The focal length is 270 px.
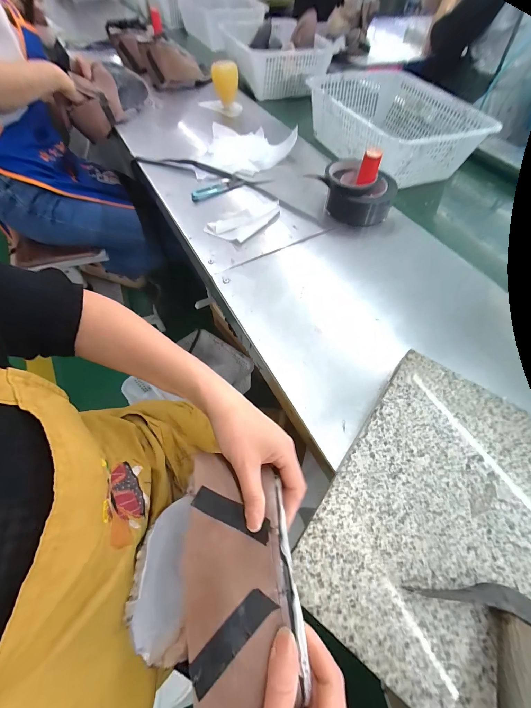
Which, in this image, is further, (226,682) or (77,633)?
(226,682)

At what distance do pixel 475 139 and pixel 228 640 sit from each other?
0.90m

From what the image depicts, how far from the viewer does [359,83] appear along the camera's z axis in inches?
28.74

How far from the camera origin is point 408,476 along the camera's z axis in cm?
28.1

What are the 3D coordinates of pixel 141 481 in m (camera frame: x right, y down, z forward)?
(-0.135, 0.139, 0.295)

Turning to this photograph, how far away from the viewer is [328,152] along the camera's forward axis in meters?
0.72

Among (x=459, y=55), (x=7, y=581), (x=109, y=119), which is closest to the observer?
(x=7, y=581)

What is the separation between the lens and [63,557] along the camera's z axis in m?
0.14

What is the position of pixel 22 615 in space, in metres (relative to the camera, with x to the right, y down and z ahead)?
(-0.110, 0.119, 0.123)

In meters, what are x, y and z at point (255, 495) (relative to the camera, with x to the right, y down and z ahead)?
(-0.008, 0.121, 0.233)

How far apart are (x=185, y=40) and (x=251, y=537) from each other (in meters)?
2.00

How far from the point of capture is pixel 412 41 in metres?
1.28

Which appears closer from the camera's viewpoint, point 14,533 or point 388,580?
point 14,533

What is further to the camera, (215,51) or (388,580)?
(215,51)

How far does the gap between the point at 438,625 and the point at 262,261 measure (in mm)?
476

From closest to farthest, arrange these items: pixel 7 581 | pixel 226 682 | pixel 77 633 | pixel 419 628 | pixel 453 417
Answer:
pixel 7 581 < pixel 77 633 < pixel 226 682 < pixel 419 628 < pixel 453 417

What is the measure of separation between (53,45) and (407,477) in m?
1.86

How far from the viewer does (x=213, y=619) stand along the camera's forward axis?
20.1 centimetres

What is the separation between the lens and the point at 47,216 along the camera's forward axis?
76.8cm

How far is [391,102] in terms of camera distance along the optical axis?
0.81 meters

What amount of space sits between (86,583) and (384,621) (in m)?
0.23

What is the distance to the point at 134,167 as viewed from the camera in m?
0.63

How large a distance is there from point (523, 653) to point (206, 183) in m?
0.77
